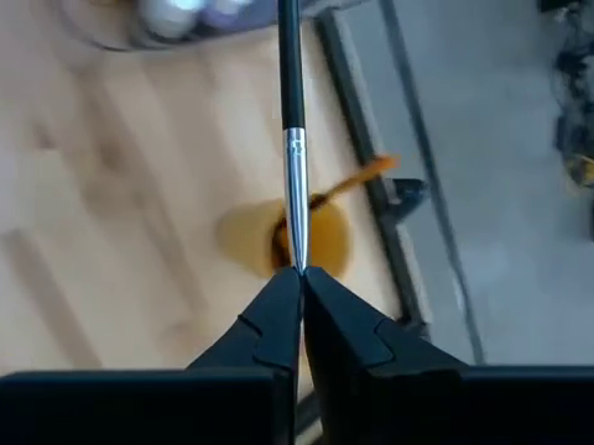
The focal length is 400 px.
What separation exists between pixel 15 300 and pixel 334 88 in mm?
354

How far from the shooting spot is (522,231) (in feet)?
7.573

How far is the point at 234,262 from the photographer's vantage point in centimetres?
38.3

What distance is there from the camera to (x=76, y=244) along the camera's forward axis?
0.997 ft

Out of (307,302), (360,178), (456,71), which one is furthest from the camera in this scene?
(456,71)

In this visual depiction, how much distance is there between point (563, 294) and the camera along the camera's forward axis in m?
2.584

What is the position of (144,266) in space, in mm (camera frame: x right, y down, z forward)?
(-130, 37, 335)

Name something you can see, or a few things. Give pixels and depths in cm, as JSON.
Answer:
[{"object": "thin dark-handled paintbrush", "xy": [291, 74], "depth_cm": 11.5}, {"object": "silver ferrule", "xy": [297, 252], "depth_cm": 10.6}]

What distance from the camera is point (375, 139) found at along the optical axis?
45.2 cm

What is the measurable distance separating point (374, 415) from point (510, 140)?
8.057 ft

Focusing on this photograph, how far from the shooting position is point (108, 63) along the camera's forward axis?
0.309 meters

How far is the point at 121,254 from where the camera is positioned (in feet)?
1.063

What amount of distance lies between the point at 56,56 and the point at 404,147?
160.0 centimetres

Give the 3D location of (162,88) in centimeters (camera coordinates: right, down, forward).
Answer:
(-11.4, -11.4, 33.5)

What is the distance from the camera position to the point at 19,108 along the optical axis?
27.7 cm

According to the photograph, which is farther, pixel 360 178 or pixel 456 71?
pixel 456 71

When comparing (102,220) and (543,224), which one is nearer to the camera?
(102,220)

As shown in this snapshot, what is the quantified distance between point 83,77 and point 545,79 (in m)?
2.663
